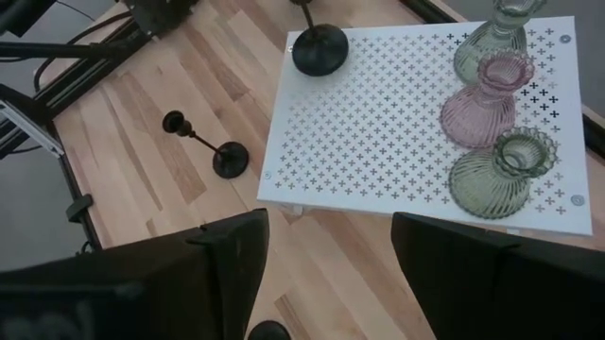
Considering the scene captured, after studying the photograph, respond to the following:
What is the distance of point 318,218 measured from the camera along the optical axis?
48.8cm

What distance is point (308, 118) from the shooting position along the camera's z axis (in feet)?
1.20

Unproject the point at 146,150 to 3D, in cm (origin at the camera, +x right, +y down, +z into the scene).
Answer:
(-31.8, -4.3, 61.7)

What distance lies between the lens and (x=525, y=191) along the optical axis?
0.857 ft

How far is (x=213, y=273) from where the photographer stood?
6.1 cm

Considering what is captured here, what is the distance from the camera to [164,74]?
66.5cm

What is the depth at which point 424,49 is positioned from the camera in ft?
1.16

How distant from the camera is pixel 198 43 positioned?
2.178 ft

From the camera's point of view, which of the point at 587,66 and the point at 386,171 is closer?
the point at 386,171

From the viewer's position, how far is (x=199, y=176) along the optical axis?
567 mm

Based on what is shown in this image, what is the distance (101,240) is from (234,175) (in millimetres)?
296

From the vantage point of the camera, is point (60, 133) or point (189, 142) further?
point (60, 133)

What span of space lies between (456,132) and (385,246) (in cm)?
21.1

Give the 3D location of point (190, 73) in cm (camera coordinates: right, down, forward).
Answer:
(-23.9, -20.9, 64.6)

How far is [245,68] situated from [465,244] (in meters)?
0.60

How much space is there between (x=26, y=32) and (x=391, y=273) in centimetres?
119.5

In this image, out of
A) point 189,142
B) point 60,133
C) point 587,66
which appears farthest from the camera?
point 587,66

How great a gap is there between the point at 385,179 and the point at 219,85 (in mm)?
430

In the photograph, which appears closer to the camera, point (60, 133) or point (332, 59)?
point (332, 59)

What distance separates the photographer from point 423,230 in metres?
0.09

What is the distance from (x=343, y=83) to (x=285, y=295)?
1.048 feet

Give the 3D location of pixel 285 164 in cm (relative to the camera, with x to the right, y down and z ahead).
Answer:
(-2.1, -0.8, 35.6)

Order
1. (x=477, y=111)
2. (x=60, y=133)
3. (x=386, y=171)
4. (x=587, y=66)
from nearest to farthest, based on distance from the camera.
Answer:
(x=477, y=111) → (x=386, y=171) → (x=60, y=133) → (x=587, y=66)
